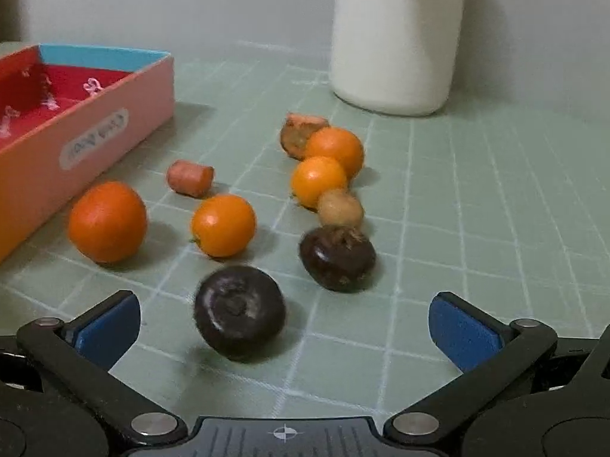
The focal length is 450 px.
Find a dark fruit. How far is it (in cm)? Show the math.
Position in the image: (337, 256)
Opposite edges: (300, 258), (376, 258)
Apparent span = 376 - 300 = 76 px
Actual span ~ 3.7 cm
Distance = focal length * actual span / apparent span = 450 * 3.7 / 76 = 21.9 cm
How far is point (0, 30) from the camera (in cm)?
70.5
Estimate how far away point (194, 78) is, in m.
0.495
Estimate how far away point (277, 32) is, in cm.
56.7
